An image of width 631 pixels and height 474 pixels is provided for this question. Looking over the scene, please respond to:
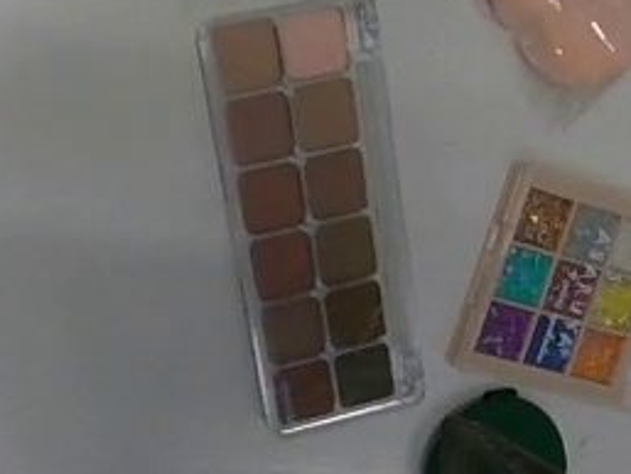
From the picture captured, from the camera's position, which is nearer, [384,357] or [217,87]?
[217,87]

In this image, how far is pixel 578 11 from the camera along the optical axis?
31.1 cm

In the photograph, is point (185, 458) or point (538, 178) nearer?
point (185, 458)

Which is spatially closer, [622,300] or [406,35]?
[406,35]

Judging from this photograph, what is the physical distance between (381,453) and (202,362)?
0.07m

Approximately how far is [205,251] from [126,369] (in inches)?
1.70

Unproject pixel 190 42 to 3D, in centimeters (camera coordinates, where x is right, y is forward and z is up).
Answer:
(-3.6, 28.1, 5.5)

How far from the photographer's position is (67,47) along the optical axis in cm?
26.9

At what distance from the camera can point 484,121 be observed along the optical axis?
0.32 metres

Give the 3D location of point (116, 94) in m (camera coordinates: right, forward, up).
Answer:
(-0.057, 0.276, 0.041)

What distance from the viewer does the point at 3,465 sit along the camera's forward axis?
280 mm

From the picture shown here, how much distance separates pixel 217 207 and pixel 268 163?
2.0cm

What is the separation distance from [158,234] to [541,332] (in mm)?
136

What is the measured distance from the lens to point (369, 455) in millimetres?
322

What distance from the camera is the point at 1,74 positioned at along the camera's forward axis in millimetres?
264

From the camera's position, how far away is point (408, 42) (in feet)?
1.00

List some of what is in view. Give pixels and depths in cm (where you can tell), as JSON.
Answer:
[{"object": "square multicolour palette", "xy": [573, 276], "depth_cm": 33.6}, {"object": "dark-green compact", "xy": [504, 433]}]

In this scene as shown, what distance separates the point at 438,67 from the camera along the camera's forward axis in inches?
12.15
